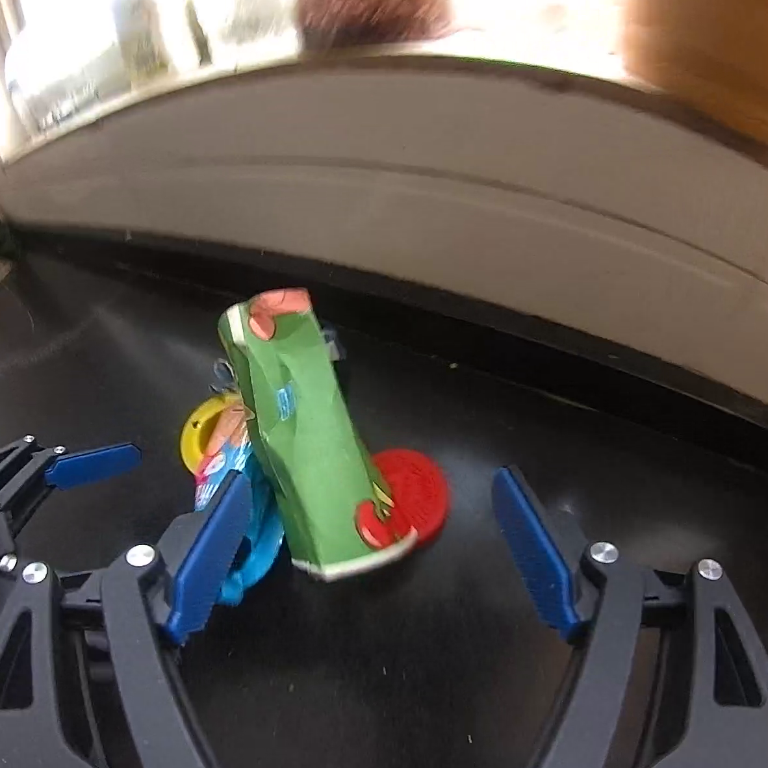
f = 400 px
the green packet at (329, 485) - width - 1.6 inches
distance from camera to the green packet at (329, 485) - 5.6 inches
